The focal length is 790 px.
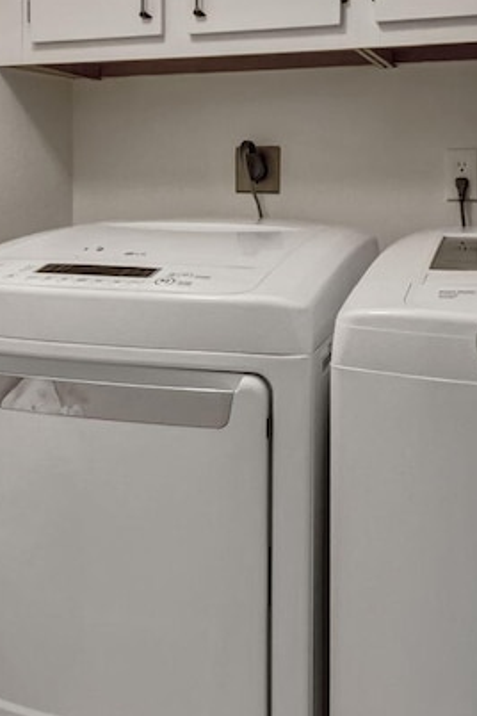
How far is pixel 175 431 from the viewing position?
117cm

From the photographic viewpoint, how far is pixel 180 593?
47.8 inches

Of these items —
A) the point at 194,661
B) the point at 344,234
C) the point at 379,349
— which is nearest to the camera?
the point at 379,349

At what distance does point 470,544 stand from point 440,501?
6 centimetres

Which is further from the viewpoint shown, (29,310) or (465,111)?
(465,111)

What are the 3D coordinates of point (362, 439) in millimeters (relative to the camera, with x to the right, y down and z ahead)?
(161, 94, 1078)

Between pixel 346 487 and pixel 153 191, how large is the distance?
115 cm

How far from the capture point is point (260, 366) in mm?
1124

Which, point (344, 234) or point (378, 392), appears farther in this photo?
point (344, 234)

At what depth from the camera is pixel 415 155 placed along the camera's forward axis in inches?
69.7

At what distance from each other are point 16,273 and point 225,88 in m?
0.84

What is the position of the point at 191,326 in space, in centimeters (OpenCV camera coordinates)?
(-7, -5, 114)

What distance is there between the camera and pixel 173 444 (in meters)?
1.17

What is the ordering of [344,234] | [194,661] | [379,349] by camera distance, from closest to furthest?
1. [379,349]
2. [194,661]
3. [344,234]

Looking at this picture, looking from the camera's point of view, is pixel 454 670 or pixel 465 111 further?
pixel 465 111

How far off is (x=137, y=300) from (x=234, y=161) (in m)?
0.86

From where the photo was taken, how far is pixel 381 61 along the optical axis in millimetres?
1634

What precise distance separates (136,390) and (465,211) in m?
0.95

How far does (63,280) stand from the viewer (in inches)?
49.5

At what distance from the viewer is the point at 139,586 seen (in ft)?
4.04

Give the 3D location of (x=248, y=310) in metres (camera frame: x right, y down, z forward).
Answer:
(0.01, -0.07, 1.12)

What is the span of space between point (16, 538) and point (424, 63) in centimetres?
126

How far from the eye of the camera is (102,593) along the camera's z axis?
126cm
